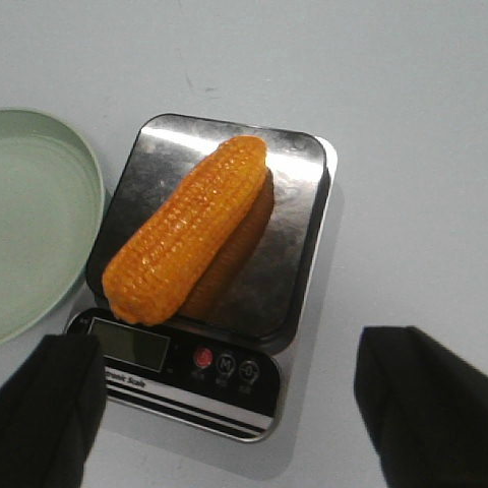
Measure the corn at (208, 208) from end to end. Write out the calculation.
Real size ≈ 13.5 cm
Edge pixels: (117, 316), (264, 144)
Apparent size = √((264 - 117)² + (316 - 144)²) = 226 px
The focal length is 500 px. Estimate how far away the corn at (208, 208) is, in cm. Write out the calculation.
Distance = focal length · real size / apparent size = 500 · 13.5 / 226 = 29.9 cm
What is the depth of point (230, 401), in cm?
28.8
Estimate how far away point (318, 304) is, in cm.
32.4
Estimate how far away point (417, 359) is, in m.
0.098
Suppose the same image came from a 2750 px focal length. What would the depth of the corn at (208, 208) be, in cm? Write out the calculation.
Distance = focal length · real size / apparent size = 2750 · 13.5 / 226 = 164.3 cm
